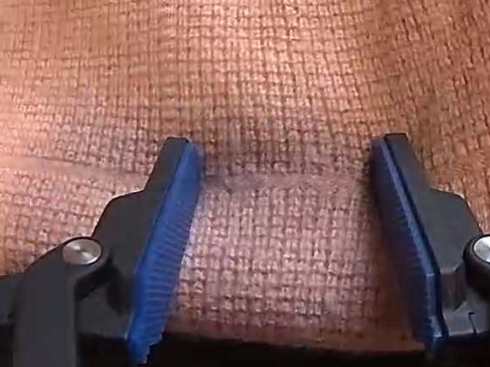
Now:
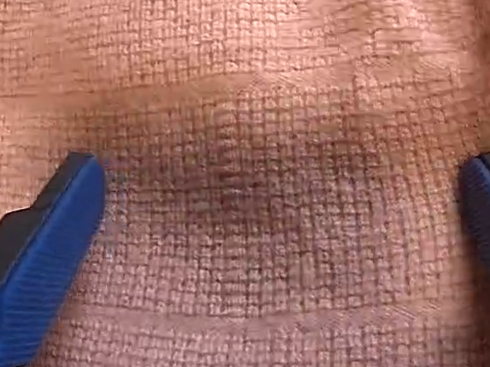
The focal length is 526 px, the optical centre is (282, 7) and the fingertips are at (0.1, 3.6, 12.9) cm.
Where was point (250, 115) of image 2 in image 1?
out of view
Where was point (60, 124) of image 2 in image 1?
[27, 0]
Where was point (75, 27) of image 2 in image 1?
out of view
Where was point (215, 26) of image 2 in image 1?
out of view
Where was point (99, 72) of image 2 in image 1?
out of view
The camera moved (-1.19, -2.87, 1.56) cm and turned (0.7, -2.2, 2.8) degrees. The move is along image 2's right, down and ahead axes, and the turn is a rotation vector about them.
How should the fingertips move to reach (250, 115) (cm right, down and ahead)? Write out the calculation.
Same point in image 1: out of view, so can't triangulate
Estimated depth ≈ 12.3 cm
Right of the camera = (x − centre x) × depth / focal length = (250 − 282) × 12.3 / 526 = -0.7 cm
Down from the camera = (y − centre y) × depth / focal length = (115 − 7) × 12.3 / 526 = 2.5 cm
From the fingertips = (right, down, depth) − fingertips = (-0.7, 2.5, 12.3) − (0.1, 3.6, 12.9) = (-0.8, -1.1, -0.6) cm
Would closing now pinch that exact spot? maybe
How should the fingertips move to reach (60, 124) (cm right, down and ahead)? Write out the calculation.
Same point in image 1: (27, 0)
Lens distortion: too large to triangulate
Estimated depth ≈ 13.5 cm
Right of the camera ≈ -6.2 cm
Down from the camera ≈ 3.3 cm
From the fingertips = (right, down, depth) − fingertips = (-6.2, 3.3, 13.5) − (0.1, 3.6, 12.9) = (-6.3, -0.3, 0.6) cm
Would closing now pinch that exact spot? no
